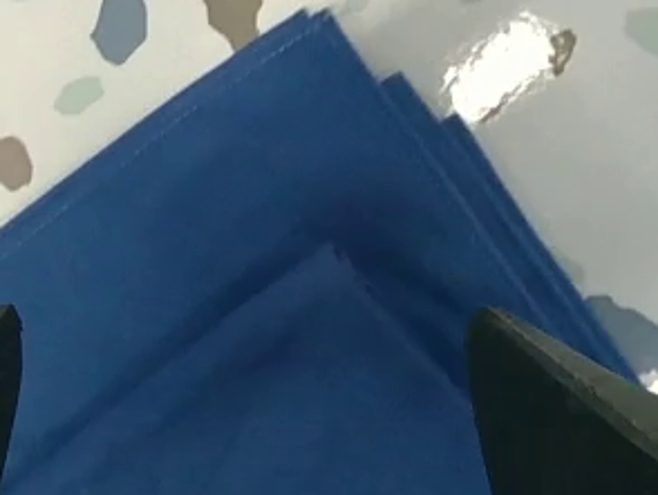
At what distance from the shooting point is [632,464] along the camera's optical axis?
3.52 inches

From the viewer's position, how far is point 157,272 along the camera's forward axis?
0.195 metres

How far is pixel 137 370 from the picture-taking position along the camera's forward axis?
198mm

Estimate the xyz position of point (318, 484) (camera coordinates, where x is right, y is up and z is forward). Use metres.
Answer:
(-0.003, -0.053, 0.198)

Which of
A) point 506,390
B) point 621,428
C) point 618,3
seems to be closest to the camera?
point 621,428

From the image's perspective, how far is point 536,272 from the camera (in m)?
0.191

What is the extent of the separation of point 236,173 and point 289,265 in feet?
0.076

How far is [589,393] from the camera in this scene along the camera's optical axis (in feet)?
0.353

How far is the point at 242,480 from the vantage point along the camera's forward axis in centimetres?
19.9

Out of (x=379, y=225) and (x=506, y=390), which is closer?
(x=506, y=390)

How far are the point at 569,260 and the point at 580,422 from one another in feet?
0.303

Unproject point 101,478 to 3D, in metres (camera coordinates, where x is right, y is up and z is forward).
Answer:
(-0.053, -0.053, 0.201)

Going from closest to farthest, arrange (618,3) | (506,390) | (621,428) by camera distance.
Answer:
(621,428), (506,390), (618,3)

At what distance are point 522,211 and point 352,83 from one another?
0.148ft

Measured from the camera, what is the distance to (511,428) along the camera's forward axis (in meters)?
0.128

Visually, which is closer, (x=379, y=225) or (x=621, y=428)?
(x=621, y=428)

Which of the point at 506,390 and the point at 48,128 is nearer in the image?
the point at 506,390

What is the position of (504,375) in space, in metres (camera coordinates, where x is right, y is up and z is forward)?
(0.025, -0.019, 0.132)

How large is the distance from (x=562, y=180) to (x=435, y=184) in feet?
0.087

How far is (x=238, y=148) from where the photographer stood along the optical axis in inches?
7.54

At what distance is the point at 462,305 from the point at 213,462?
0.216 ft

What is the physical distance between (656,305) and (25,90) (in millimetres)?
145

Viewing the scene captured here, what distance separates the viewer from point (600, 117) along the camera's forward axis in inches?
7.39
